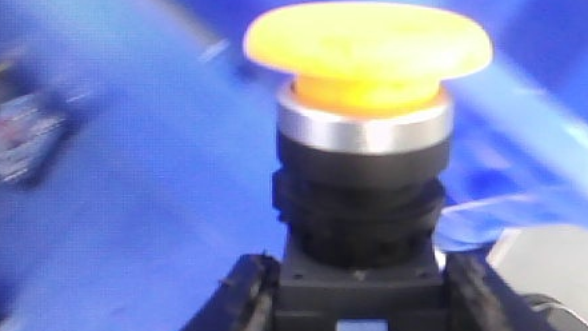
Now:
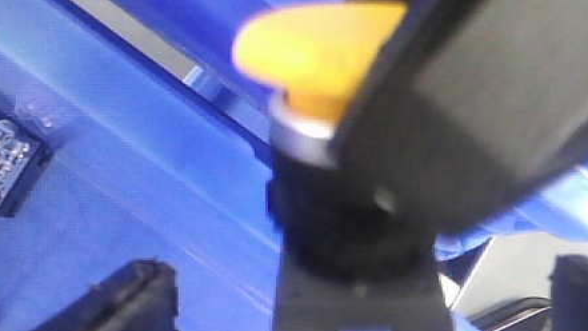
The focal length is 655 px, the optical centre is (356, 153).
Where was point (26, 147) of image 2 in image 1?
[48, 122]
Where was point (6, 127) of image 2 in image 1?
[29, 101]
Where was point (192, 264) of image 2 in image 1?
[209, 244]
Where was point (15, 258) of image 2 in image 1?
[35, 231]
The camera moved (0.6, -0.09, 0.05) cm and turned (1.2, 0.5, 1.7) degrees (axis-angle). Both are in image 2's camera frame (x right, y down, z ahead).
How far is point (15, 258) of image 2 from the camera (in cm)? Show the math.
In image 1: (35, 231)
Lens distortion: small
Corrected for the turn = (35, 231) rotated by (-1.2, -0.5, -1.7) degrees = (30, 255)
Shift in x = 30 - 15 = 15 px
Pixels from centre = 30 - 356 = -326 px
Depth = (focal length × move right - pixels from centre × move ahead) / shift = (655 × 0.6 - (-326) × 0.05) / 15 = (393 - (-16.3)) / 15 = 409.3 / 15 = 27.3 cm
